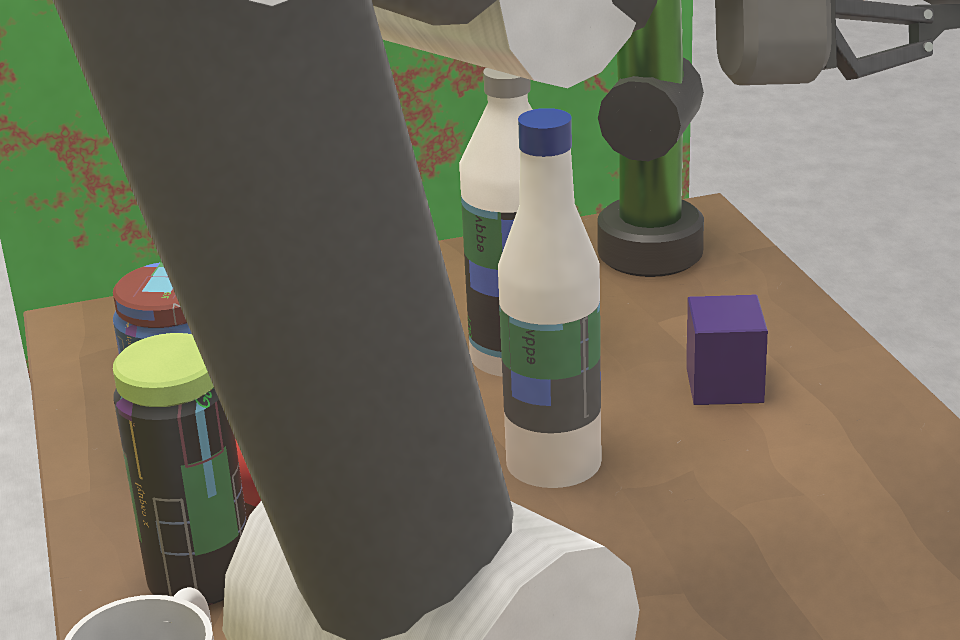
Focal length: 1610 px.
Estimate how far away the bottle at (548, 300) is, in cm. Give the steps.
Real size: about 23.6 cm
Endpoints: (546, 108), (551, 487)
Apparent size = sqrt((551 - 546)^2 + (487 - 108)^2) = 379 px
Distance = focal length * real size / apparent size = 1610 * 23.6 / 379 = 100.3 cm
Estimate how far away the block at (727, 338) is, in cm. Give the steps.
Real size: about 7.1 cm
Endpoints: (727, 296), (727, 403)
Apparent size = 403 - 296 = 107 px
Distance = focal length * real size / apparent size = 1610 * 7.1 / 107 = 106.8 cm
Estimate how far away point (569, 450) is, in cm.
97.8
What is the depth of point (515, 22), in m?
0.65
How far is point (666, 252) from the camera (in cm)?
121.4
